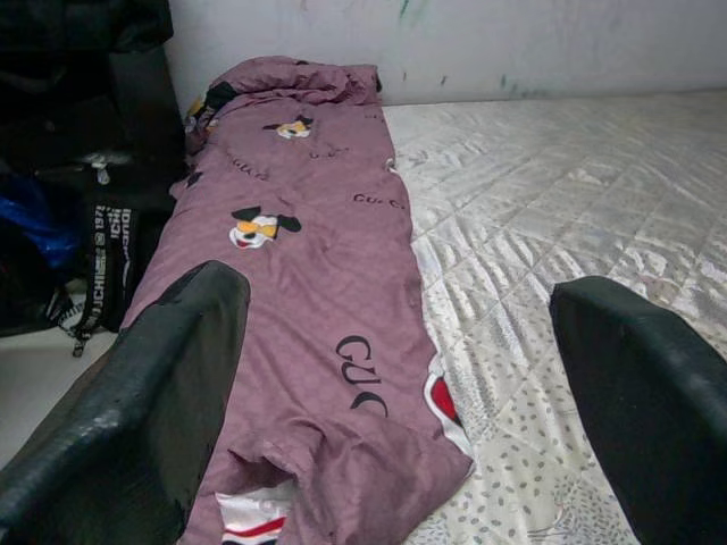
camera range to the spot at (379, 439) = 40.7 cm
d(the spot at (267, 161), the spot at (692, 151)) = 98.7 cm
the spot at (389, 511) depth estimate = 38.8 cm
